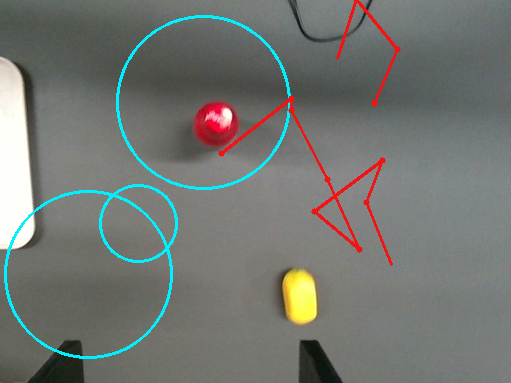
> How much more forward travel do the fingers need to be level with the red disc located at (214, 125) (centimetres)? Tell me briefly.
22.2 centimeters.
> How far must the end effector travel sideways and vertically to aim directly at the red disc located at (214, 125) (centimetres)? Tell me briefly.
Correction is 1.3 centimeters to the right and 11.9 centimeters up.
